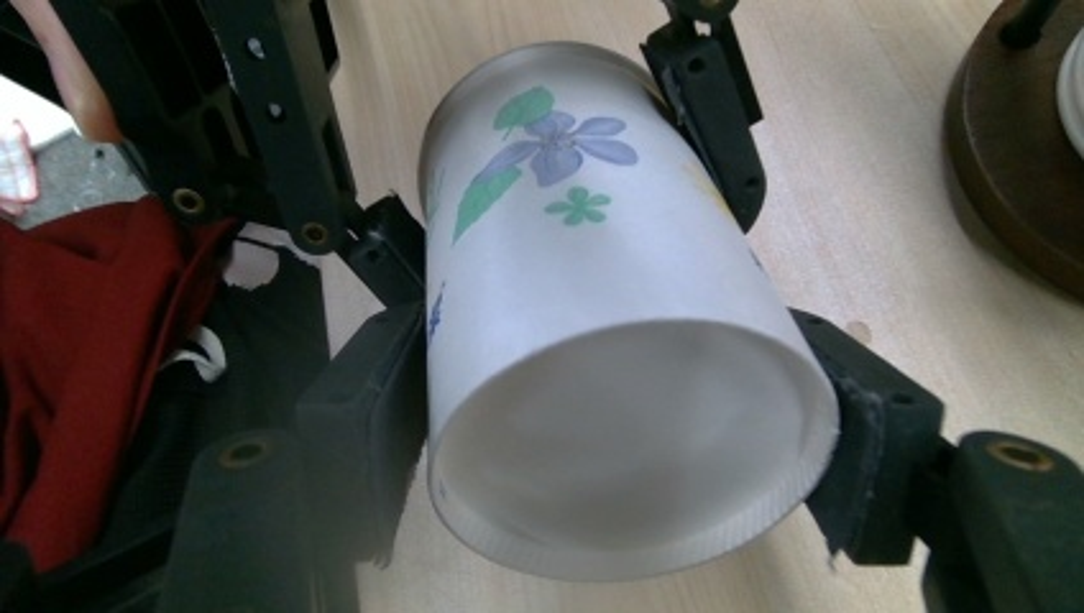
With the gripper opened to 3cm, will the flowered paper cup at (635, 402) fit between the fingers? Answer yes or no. no
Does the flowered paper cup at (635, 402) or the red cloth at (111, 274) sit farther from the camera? red cloth
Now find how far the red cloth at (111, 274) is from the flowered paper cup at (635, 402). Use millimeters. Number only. 282
